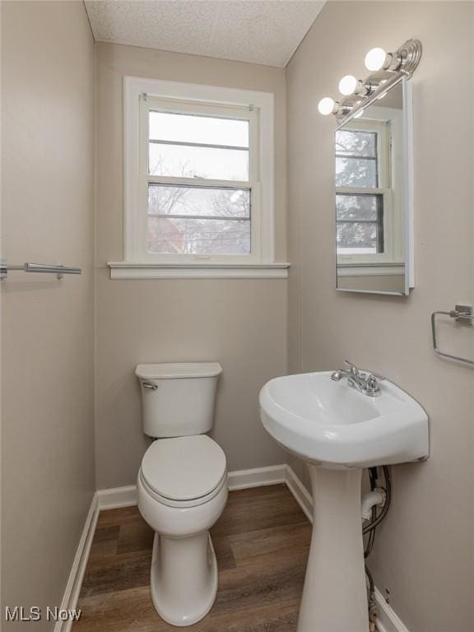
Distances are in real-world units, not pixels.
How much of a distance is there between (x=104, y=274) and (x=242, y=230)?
84 centimetres

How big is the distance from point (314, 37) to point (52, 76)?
4.25 feet

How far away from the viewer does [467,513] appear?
34.8 inches

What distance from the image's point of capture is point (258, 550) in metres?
1.55

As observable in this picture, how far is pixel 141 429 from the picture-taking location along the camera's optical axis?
189cm

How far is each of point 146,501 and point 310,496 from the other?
36.8 inches

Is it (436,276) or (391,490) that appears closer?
(436,276)

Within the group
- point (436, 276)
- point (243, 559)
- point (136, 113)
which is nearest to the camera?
point (436, 276)

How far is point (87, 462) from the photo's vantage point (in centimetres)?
165

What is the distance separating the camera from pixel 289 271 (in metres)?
2.02

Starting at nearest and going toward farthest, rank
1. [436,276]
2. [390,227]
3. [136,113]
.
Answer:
1. [436,276]
2. [390,227]
3. [136,113]

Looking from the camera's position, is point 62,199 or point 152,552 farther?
point 152,552

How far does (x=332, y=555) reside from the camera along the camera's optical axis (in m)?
1.09

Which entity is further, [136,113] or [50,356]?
[136,113]

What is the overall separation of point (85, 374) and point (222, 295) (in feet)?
2.74

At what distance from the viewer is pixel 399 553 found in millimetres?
1139

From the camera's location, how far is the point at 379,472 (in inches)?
47.9

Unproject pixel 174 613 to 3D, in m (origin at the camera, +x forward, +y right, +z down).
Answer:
(1.23, -0.23, 1.11)

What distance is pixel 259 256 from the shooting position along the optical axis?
6.60 feet

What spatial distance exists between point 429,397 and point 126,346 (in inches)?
58.1

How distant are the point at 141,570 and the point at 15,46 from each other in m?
1.90

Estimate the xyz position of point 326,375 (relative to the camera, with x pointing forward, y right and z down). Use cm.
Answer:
(138, 37, 25)

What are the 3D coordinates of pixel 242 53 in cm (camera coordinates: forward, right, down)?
(188, 3, -149)
